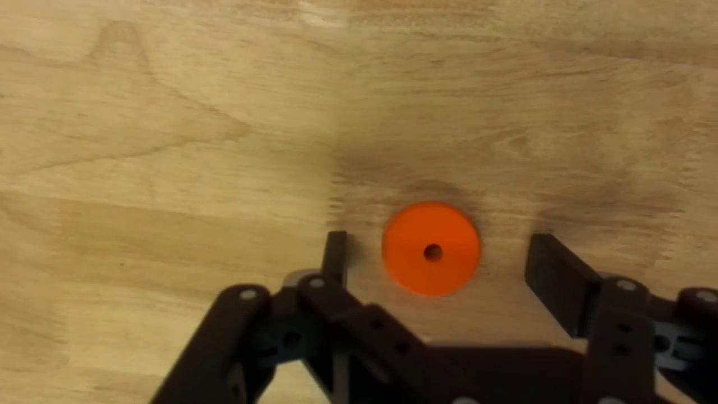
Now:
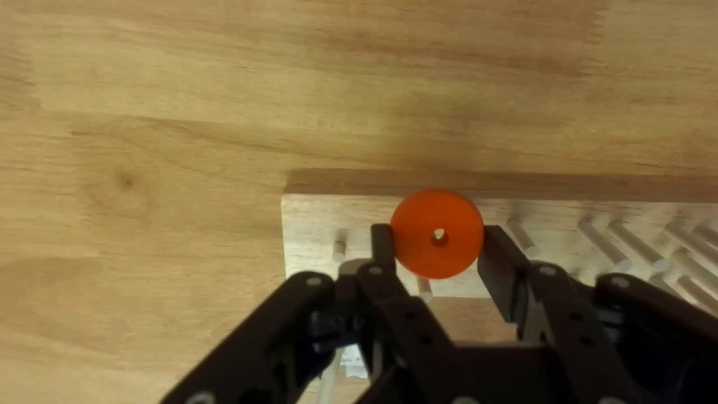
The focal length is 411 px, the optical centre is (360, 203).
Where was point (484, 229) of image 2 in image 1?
on the gripper
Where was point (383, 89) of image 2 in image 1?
hidden
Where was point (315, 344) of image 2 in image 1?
on the gripper
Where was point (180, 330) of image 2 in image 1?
out of view
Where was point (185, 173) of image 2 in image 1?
out of view
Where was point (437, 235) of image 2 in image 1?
moved
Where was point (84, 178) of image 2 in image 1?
out of view
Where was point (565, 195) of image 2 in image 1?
out of view
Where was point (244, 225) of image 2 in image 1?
out of view
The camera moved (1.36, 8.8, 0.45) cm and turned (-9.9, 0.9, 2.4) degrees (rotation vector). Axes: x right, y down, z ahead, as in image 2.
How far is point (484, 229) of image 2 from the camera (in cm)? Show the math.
Same point in image 1: it moves with the camera, so can't triangulate
Depth: about 16.2 cm
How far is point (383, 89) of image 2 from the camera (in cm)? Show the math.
Same point in image 1: hidden, so can't triangulate
Depth: about 18.1 cm
